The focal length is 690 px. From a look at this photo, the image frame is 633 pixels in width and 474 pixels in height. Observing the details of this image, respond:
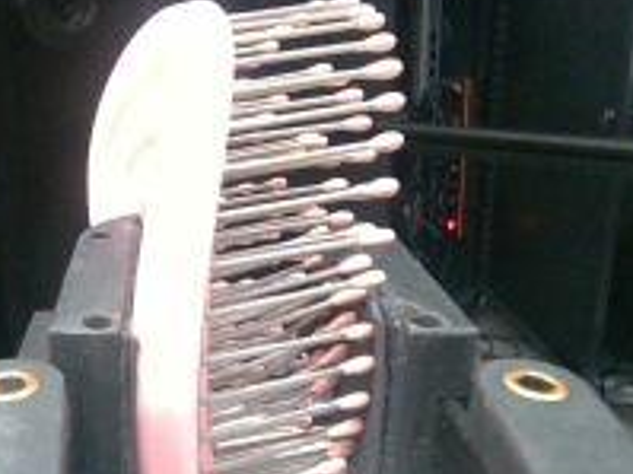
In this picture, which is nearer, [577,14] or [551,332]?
[577,14]

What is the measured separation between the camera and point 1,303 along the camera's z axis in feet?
4.039

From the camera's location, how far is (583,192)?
1611 millimetres

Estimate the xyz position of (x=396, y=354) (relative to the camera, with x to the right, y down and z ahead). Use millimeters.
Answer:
(8, 13, 81)

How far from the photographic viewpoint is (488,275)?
6.833 ft

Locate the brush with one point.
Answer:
(201,326)

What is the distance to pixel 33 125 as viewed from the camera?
1228mm

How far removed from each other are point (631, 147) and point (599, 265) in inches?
26.91

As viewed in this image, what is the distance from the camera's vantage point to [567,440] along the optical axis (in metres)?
0.069

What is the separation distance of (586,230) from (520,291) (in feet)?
1.119

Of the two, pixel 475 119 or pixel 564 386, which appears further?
pixel 475 119

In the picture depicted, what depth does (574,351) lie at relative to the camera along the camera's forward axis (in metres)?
1.695

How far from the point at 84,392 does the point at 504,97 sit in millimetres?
1902

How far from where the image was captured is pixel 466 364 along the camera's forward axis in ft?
0.270

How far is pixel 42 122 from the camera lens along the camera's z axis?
1243 mm

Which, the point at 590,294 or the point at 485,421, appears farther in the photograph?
the point at 590,294

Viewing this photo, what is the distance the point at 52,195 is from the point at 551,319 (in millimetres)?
1190

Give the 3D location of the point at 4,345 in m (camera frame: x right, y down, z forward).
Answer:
(-0.599, 0.211, 1.252)
